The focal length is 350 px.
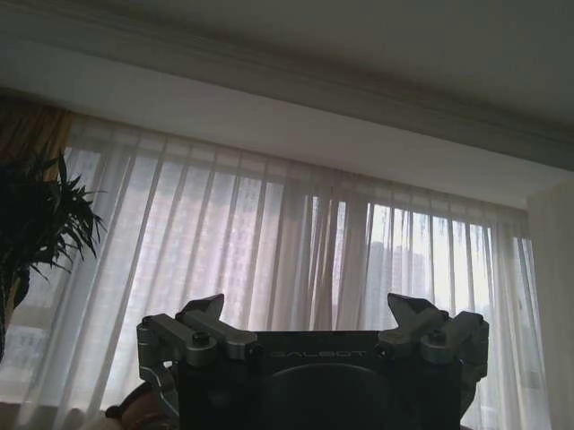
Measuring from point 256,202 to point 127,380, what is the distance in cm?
141.2

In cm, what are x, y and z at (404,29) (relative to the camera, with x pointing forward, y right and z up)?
(163.3, 53.5, 88.9)

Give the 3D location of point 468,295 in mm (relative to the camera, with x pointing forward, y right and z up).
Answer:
(2769, 1413, -596)

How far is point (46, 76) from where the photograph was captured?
1953 mm

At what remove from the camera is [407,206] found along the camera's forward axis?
2.908 m

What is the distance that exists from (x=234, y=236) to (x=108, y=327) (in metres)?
0.974

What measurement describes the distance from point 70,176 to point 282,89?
1.570 meters

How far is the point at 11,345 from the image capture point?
205.4 centimetres

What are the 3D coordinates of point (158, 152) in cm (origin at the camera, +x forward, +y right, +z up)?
(255.7, -95.1, 48.8)

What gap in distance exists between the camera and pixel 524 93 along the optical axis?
1.924 m

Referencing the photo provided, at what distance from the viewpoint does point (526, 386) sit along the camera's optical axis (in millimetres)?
2674

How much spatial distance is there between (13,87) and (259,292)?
199.1 centimetres

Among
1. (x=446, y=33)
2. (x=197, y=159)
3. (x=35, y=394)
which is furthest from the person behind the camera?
(x=197, y=159)

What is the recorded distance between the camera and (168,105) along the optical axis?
6.799 ft

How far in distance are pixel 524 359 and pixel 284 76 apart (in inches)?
108.68

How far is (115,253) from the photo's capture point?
2301 millimetres

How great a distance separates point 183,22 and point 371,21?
924 millimetres

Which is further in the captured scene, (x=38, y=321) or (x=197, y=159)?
(x=197, y=159)

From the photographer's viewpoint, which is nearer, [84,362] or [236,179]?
[84,362]

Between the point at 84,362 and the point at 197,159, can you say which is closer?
the point at 84,362

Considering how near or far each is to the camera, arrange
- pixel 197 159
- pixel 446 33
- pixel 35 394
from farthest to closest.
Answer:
pixel 197 159
pixel 35 394
pixel 446 33

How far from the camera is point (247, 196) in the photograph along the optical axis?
2.608 meters

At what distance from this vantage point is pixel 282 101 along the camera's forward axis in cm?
187.3
